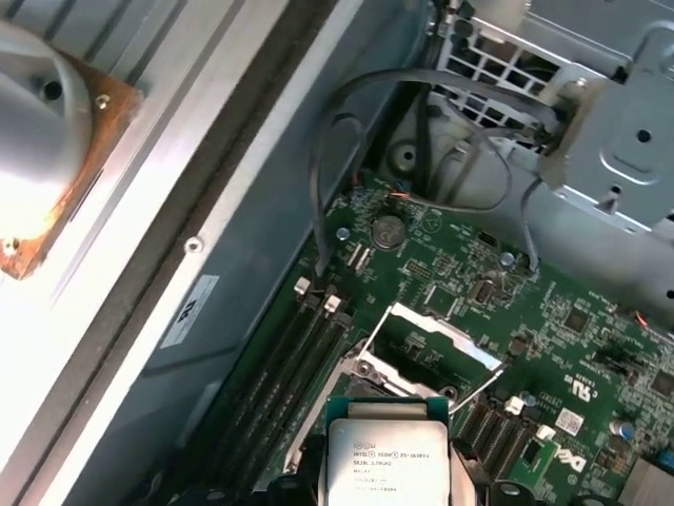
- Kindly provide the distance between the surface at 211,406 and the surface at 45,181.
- 184 mm
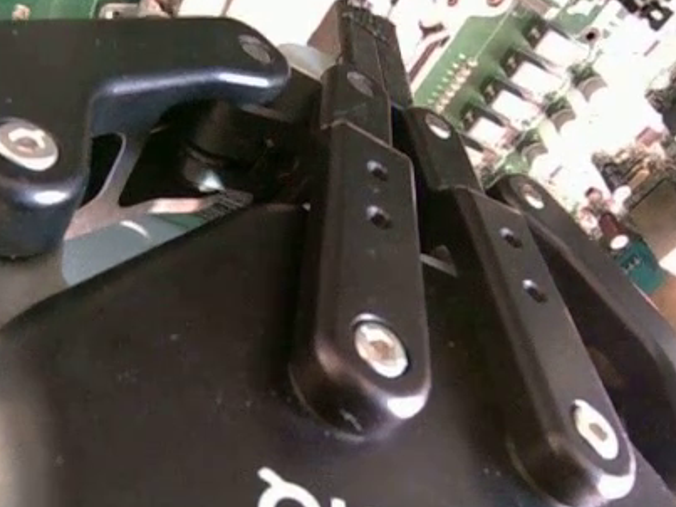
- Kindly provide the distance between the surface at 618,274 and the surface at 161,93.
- 76 mm
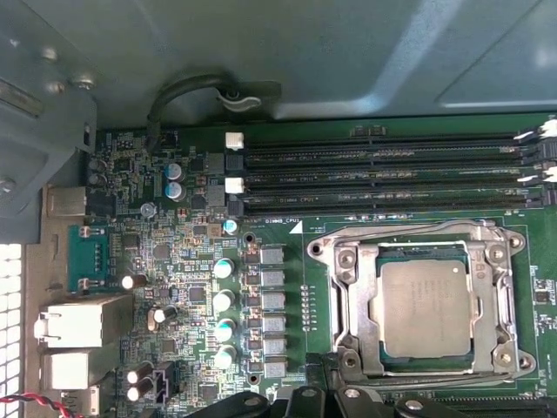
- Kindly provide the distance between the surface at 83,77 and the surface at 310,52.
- 79 mm
